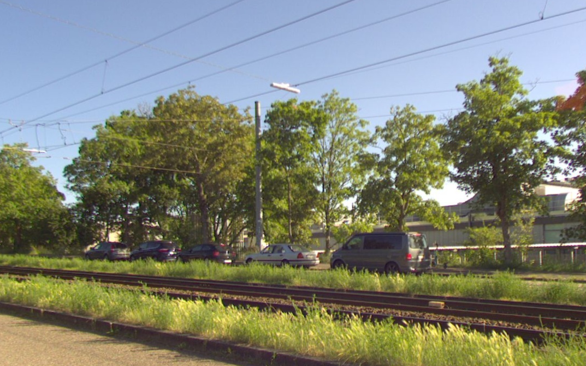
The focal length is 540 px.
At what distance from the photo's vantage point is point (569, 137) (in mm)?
25081

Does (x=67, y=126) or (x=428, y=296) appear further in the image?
(x=67, y=126)

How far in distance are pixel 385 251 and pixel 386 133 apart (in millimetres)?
13585

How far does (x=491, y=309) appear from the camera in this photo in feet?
37.2

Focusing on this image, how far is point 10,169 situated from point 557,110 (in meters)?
60.9

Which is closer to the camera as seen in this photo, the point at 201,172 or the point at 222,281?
the point at 222,281

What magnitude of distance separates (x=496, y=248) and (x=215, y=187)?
74.4 feet

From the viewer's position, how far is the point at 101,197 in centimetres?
5639

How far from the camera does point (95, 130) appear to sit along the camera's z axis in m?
47.1

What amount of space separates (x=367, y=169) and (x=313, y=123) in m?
4.85

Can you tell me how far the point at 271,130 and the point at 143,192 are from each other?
79.8ft

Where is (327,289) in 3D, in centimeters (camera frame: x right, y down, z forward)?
(104, 303, 1572)

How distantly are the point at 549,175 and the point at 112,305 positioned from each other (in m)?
23.0

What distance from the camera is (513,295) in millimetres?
12414

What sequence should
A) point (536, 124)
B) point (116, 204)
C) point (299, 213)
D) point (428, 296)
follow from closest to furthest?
point (428, 296)
point (536, 124)
point (299, 213)
point (116, 204)

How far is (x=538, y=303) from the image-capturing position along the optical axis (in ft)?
38.2

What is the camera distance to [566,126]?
26566mm

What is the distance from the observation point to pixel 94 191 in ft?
166

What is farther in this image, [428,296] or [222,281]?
[222,281]

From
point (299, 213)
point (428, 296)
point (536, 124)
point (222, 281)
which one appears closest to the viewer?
point (428, 296)

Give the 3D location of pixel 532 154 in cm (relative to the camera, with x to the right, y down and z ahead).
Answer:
(1100, -129, 2469)

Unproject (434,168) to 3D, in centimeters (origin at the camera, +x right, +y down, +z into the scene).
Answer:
(854, -86, 3269)

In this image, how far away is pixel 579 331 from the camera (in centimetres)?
862
